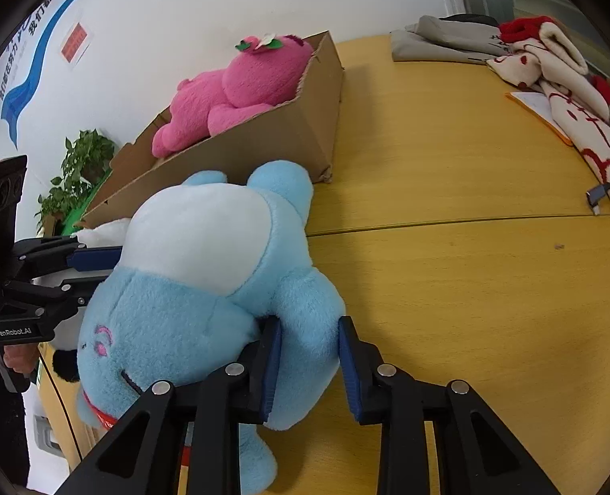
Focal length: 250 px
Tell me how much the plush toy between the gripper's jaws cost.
Can't tell from the photo.
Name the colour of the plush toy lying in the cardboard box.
The plush toy in the cardboard box is pink.
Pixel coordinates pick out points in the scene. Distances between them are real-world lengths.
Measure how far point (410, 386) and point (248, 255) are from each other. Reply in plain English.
Approximately 8.4 cm.
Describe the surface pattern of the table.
The table has a yellowish wood-grain look.
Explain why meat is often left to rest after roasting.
Resting helps the meat hold on to its juices when it is sliced.
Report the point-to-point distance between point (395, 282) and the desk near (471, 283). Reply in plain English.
Around 4.8 cm, point to point.
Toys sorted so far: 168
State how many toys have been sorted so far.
168 toys
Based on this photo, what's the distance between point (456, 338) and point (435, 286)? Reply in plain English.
Just about 3.3 cm.
